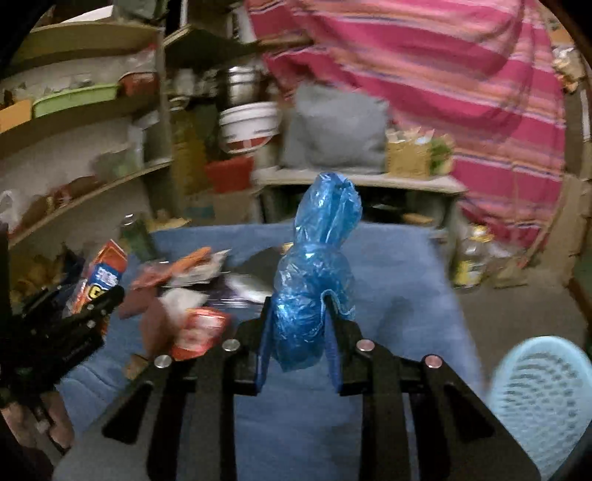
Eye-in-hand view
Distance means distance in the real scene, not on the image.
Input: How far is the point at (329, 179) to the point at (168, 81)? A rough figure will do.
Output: 1180 mm
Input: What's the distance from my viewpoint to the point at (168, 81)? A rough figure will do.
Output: 779 mm
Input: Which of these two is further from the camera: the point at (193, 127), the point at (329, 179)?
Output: The point at (193, 127)
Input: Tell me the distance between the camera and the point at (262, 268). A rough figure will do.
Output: 306 mm
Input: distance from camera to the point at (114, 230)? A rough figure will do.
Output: 759 mm
